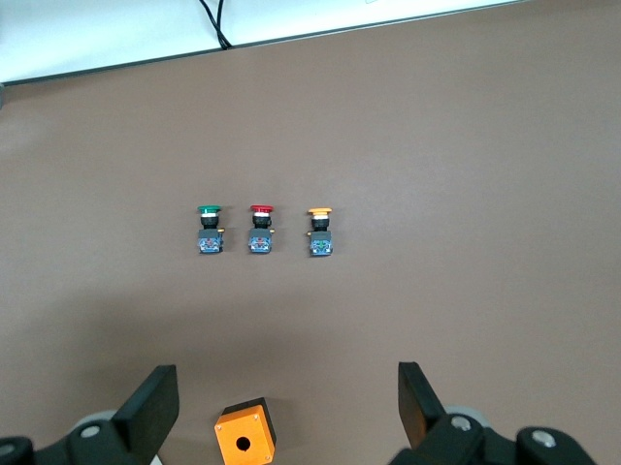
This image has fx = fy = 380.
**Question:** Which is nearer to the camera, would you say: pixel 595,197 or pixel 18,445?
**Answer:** pixel 18,445

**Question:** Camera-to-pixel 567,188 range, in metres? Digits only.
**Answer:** 0.623

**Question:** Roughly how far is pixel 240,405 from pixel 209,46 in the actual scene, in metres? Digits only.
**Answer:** 0.614

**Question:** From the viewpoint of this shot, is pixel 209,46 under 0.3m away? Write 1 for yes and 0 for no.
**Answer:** 0

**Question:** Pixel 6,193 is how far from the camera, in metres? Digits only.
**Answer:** 0.646

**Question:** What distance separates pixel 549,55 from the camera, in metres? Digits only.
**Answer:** 0.628

